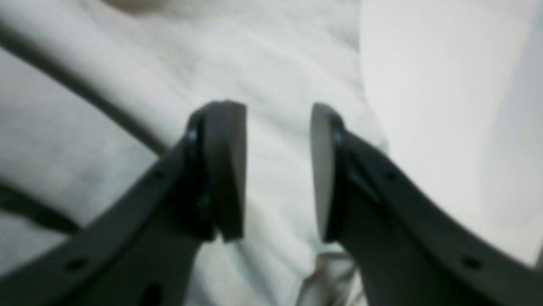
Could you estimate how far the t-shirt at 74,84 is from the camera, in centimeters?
I'd estimate 15.3 cm.

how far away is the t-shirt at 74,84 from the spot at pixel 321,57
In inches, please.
My estimate is 5.3 in.

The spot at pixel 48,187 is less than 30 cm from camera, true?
Yes

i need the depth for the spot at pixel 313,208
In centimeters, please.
Somewhere near 19.3 cm.

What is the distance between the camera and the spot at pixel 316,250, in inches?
Somewhere near 7.3 in.

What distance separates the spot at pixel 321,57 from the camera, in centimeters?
About 20.2 cm.

